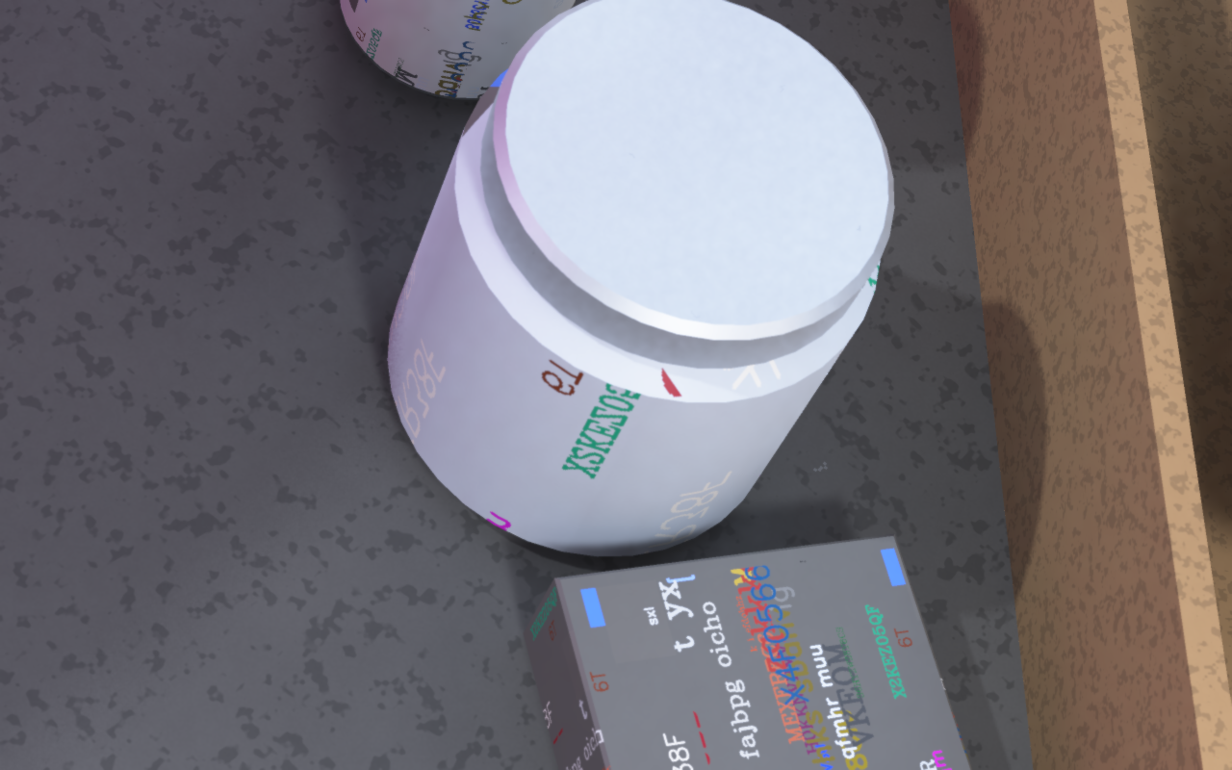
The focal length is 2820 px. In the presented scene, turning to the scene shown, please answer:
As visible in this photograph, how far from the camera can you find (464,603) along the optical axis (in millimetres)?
589

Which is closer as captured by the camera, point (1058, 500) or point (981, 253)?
point (1058, 500)

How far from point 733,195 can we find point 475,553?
104 millimetres

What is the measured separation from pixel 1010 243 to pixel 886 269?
0.099 ft

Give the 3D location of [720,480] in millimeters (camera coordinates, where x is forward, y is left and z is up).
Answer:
(578, -21, -20)

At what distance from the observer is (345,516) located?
59.2cm

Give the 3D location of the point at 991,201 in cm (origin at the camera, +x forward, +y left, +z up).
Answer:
(66.4, -8.9, 4.3)

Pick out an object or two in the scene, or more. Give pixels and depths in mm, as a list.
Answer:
- jar (638, 272): 526 mm

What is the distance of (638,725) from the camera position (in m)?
0.55

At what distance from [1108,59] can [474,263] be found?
0.516ft

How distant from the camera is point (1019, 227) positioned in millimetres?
645

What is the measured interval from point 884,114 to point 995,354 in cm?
7.1

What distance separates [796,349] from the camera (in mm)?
542

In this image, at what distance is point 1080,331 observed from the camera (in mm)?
605

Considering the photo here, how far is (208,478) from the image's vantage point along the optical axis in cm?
58.8

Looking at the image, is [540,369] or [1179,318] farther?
[1179,318]

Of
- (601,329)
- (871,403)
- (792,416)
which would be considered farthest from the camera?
(871,403)

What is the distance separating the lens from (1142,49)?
713mm
